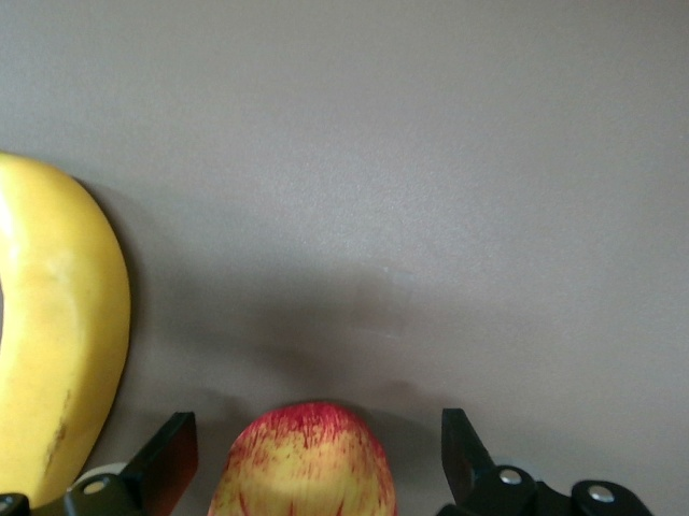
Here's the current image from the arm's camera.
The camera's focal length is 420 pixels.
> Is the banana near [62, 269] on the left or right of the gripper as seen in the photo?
left
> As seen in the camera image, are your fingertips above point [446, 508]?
yes
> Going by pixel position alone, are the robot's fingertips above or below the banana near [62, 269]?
below
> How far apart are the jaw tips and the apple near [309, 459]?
2.5 centimeters
